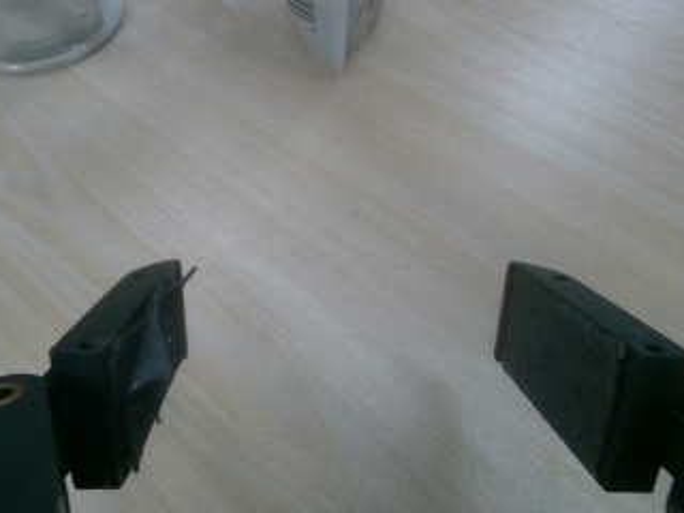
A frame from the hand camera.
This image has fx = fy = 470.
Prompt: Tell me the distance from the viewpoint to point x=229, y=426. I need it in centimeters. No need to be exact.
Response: ~12 cm

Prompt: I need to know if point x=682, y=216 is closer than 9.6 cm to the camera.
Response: no

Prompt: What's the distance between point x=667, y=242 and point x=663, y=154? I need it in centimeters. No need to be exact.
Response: ~4 cm

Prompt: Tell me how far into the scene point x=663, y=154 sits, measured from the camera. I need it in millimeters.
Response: ~177 mm

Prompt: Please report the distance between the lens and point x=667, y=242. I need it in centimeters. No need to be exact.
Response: ~16 cm

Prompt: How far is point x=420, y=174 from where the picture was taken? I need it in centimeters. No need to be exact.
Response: ~17 cm

